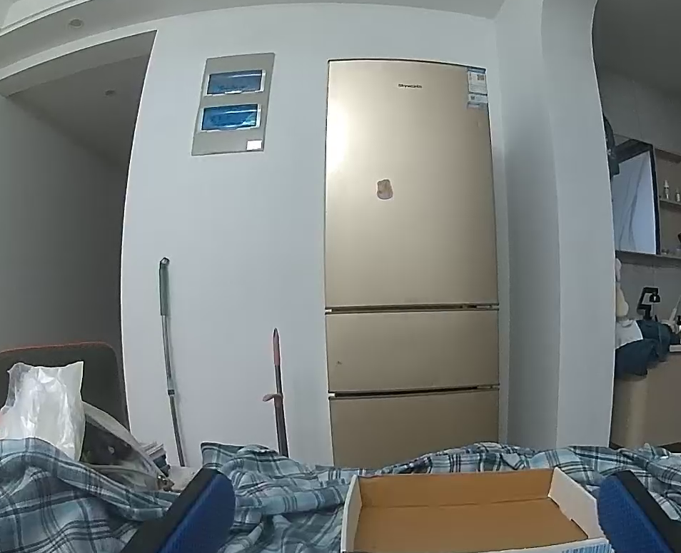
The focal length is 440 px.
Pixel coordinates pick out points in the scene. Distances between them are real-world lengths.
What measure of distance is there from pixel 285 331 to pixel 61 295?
2.190m

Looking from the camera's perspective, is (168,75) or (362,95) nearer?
(362,95)

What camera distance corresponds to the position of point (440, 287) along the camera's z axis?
128.8 centimetres

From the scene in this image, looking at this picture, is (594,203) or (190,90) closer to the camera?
(594,203)

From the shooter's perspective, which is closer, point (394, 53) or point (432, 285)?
point (432, 285)

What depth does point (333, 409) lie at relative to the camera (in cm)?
126.2

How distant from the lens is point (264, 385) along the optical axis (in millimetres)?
1767

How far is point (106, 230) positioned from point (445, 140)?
128.09 inches

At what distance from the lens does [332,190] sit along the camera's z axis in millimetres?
1312

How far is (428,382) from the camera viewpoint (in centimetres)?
126.5

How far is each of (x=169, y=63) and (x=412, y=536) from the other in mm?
2227

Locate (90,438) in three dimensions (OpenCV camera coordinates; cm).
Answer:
(-32.1, 18.2, 45.6)

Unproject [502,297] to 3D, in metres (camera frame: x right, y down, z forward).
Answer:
(0.708, 0.082, 1.840)

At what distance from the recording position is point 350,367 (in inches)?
50.09

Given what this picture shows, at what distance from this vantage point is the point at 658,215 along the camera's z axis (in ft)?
6.001

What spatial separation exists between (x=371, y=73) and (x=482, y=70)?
380 mm

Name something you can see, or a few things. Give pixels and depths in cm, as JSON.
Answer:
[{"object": "fridge", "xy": [412, 250], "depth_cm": 129.8}, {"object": "plaid shirt", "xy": [82, 529], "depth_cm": 27.9}]

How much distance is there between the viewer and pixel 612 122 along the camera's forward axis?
187.9cm
